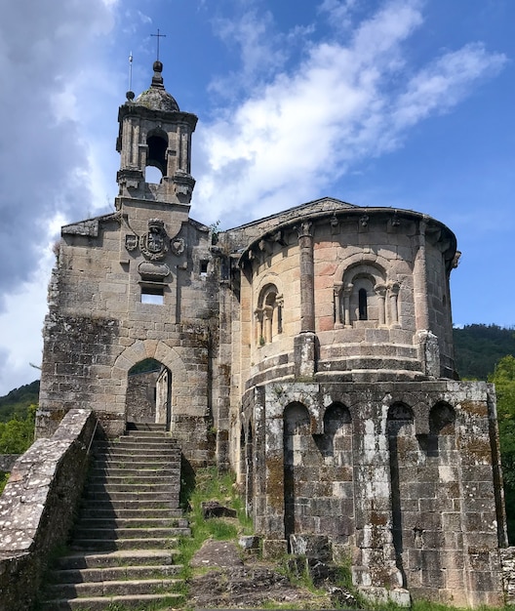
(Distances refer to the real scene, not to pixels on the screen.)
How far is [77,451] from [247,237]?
8.02 meters

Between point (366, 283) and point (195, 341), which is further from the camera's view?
point (195, 341)

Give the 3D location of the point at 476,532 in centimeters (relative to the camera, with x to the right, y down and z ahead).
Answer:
(387, 401, 1193)

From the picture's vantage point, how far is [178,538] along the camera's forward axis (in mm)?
13195

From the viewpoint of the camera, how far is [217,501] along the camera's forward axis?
1580cm

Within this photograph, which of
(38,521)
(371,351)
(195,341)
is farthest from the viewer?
(195,341)

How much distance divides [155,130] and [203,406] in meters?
8.27

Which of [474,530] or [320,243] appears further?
[320,243]

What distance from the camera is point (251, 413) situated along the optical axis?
14773 mm

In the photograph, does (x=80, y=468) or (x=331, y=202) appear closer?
(x=80, y=468)

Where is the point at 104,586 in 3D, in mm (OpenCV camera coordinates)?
(-2505, 4601, 11062)

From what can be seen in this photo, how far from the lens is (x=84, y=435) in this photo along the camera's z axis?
608 inches

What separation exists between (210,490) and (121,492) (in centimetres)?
285

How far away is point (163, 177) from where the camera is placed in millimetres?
19719

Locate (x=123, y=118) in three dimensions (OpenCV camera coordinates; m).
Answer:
(-3.96, -5.52, 19.92)

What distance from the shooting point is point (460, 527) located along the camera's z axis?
12062mm

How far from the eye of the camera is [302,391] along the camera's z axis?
42.5 feet

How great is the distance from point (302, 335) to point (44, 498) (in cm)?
587

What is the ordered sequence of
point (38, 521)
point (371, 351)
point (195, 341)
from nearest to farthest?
point (38, 521) → point (371, 351) → point (195, 341)

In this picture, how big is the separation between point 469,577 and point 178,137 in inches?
557

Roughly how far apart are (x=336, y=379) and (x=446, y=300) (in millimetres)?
3897

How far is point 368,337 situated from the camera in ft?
45.3

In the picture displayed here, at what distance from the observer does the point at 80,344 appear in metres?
17.9
